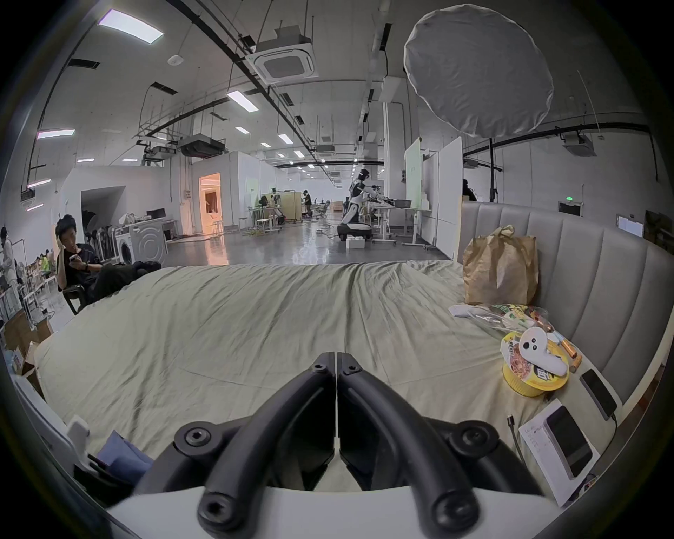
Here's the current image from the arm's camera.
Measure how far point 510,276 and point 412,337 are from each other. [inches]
14.8 in
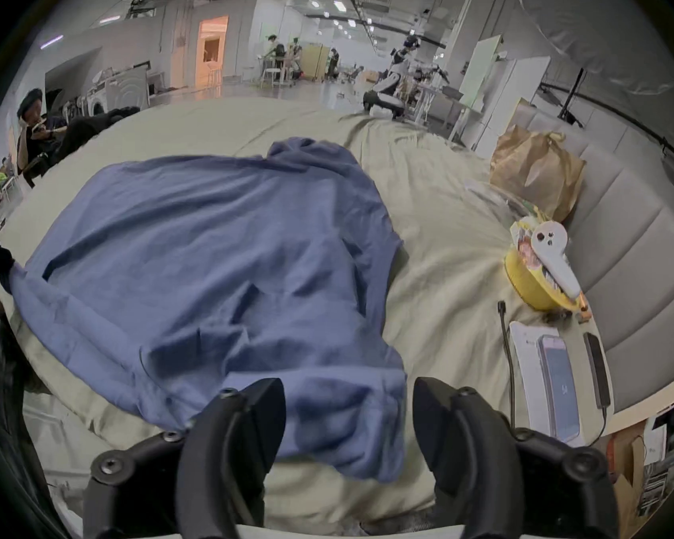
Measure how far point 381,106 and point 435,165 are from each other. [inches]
133.3 in
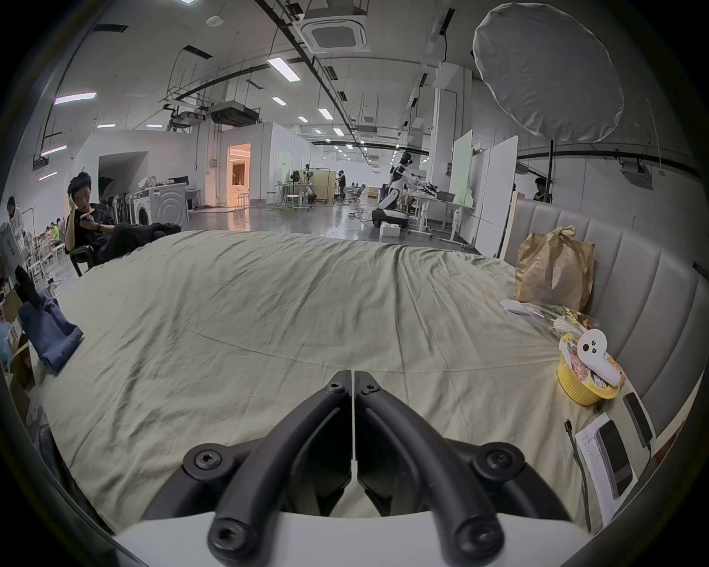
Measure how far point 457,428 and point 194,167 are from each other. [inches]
327.3 in
